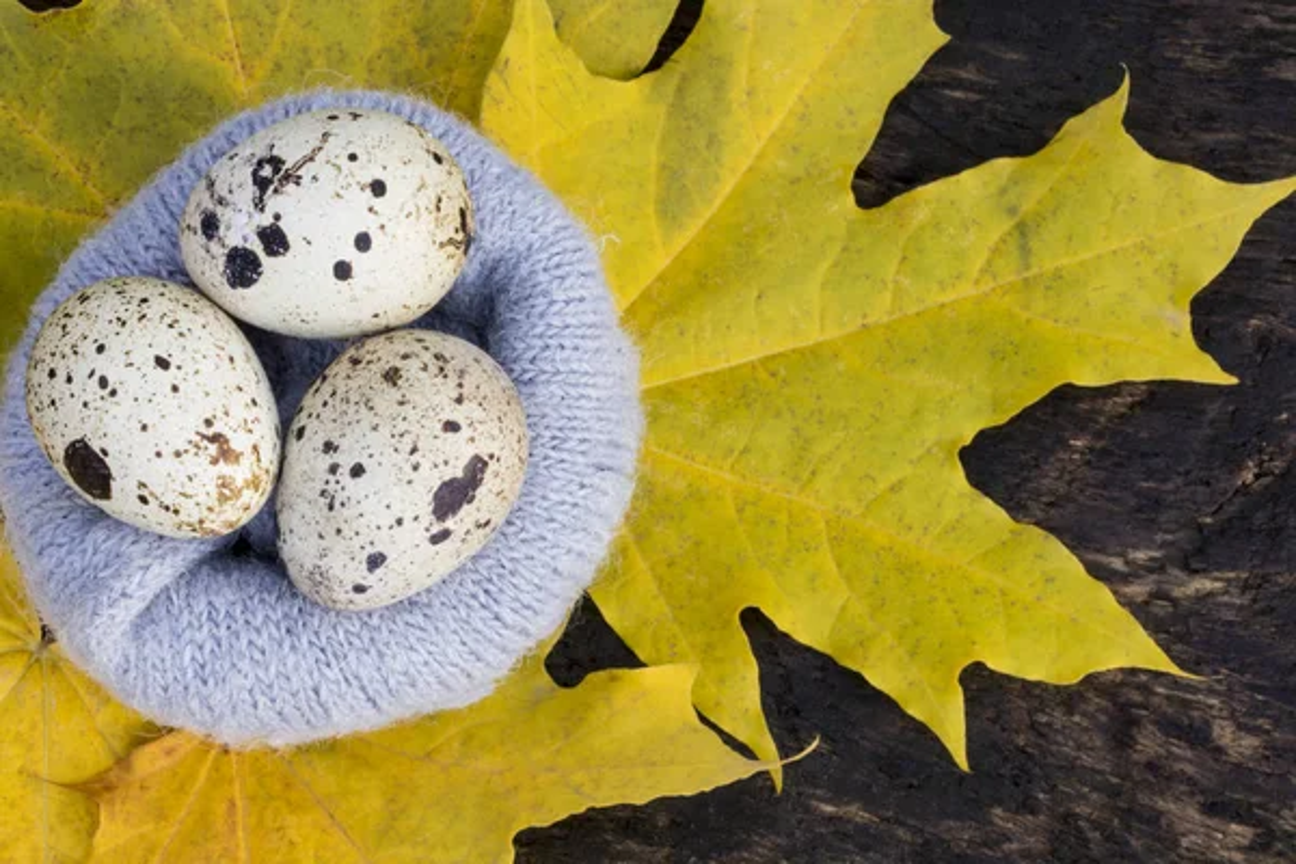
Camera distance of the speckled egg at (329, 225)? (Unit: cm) 22.1
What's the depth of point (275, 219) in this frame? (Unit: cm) 22.1
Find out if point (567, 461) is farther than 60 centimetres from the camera no
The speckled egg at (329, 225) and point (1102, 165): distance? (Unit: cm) 9.9
